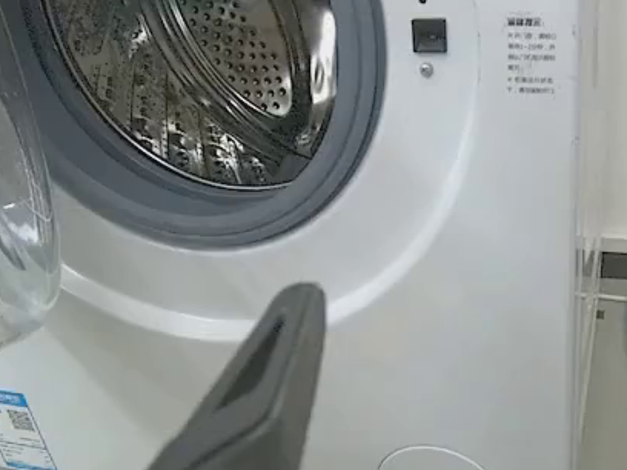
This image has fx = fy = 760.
the white washing machine at <487, 180>–the spot at pixel <464, 334> distance:
127 mm.
the spot at pixel <206, 334>-the white washing machine at <487, 180> closer to camera:
The white washing machine at <487, 180>.
the spot at pixel <464, 334> depth value:
548 mm.
the spot at pixel <451, 57> camera range:
477 mm.
